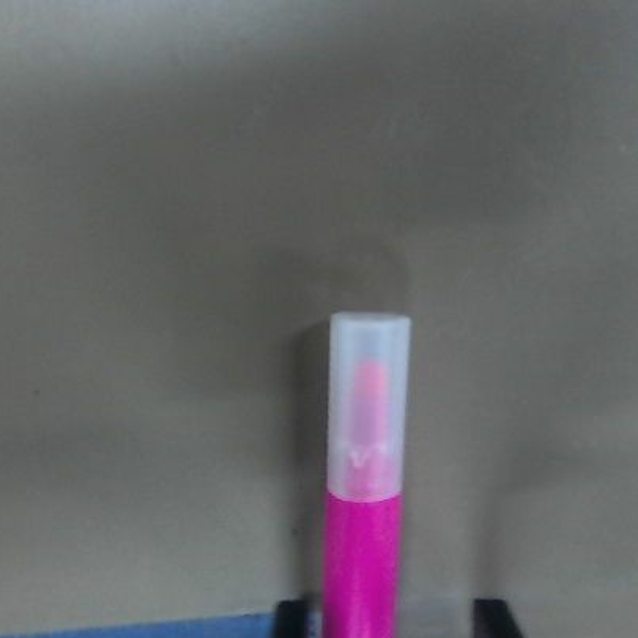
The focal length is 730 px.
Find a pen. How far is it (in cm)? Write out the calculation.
Position in the image: (369, 342)
Opposite edges: (326, 533), (399, 536)
Size in the image = √((399 - 326)² + (536 - 533)²) = 73 px
Real size ≈ 1.5 cm
Depth = focal length · real size / size in the image = 730 · 1.5 / 73 = 15.0 cm
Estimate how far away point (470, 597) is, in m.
0.17
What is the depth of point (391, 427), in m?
0.15
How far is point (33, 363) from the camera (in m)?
0.16
